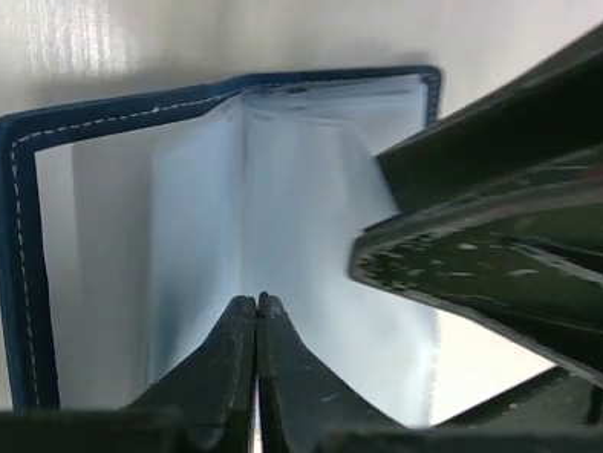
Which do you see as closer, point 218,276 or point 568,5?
point 218,276

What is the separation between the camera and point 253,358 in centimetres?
10.2

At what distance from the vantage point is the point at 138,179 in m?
0.146

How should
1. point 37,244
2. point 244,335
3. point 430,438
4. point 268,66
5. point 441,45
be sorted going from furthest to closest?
point 441,45 > point 268,66 > point 37,244 > point 244,335 > point 430,438

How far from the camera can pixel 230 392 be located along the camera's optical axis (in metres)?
0.085

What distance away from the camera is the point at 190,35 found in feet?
0.479

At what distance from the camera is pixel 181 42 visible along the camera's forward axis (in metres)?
0.145

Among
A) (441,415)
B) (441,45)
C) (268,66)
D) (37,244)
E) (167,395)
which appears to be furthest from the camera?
(441,415)

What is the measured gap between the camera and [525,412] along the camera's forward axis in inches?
12.74

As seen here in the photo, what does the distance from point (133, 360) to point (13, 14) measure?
92mm

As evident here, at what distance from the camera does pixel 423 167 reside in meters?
0.150

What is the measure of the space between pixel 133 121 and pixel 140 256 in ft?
0.114

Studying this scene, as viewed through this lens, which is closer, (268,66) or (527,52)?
(268,66)

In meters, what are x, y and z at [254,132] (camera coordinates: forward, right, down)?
(0.165, -0.013, -0.026)

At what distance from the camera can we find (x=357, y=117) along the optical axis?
0.177 m

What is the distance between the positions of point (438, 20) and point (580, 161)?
0.345ft

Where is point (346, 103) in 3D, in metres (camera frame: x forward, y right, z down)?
(0.175, 0.013, -0.036)

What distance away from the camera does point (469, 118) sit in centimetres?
14.1

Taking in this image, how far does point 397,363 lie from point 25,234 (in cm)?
13.4

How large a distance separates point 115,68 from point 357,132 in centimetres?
6.8

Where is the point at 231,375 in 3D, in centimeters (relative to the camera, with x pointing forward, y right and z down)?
(9.2, -1.1, 2.3)

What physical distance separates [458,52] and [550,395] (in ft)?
0.699

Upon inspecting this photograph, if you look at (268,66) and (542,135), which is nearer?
(542,135)
